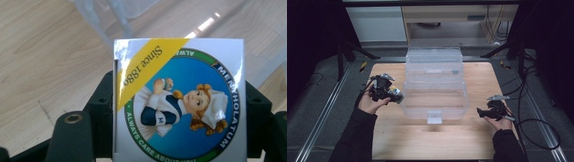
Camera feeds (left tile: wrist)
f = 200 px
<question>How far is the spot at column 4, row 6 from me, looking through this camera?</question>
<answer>29.0 cm.</answer>
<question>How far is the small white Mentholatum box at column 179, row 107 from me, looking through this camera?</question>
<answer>7.1 cm.</answer>
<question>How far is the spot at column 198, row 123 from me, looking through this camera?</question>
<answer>7.1 cm.</answer>
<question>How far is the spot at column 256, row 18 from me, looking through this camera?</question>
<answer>29.2 cm.</answer>
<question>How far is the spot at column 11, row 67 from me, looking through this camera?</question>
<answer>26.8 cm.</answer>
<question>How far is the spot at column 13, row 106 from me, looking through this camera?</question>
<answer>25.6 cm.</answer>
